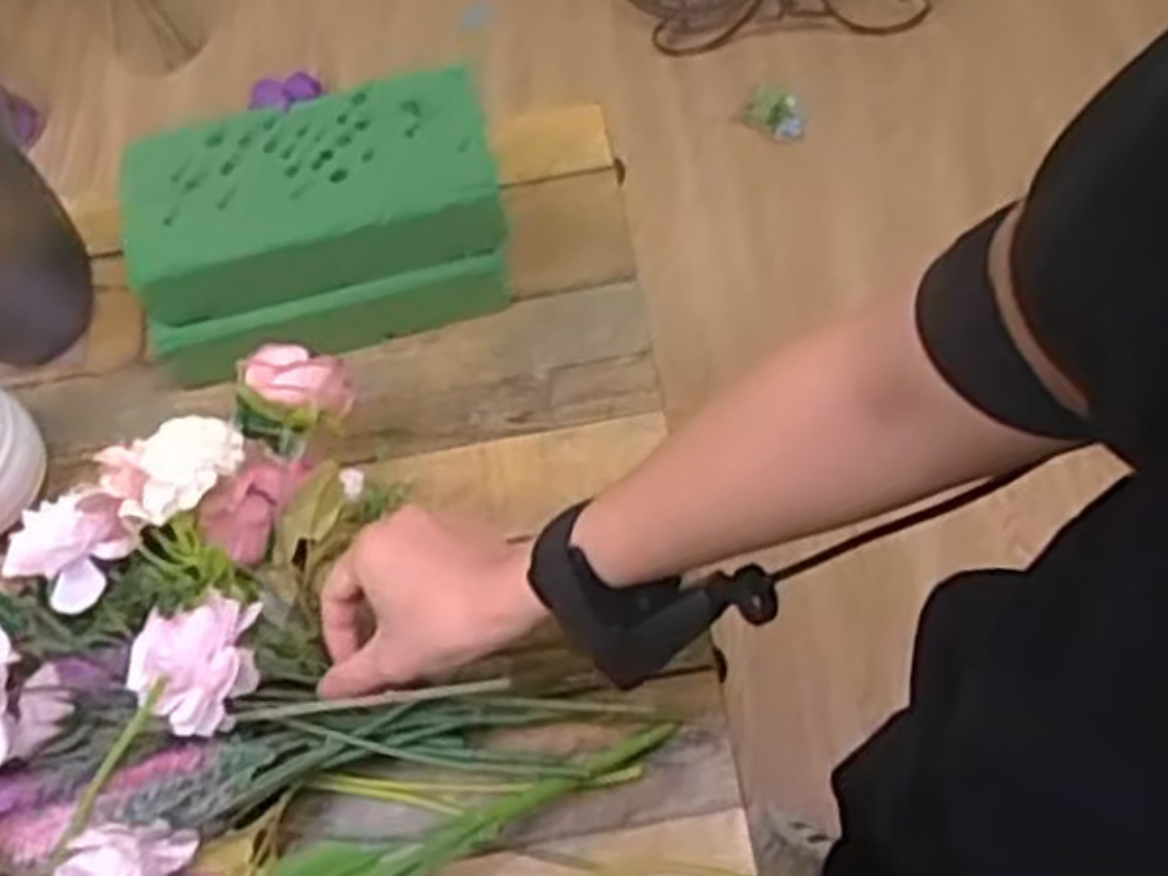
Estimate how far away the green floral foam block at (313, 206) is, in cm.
81.9
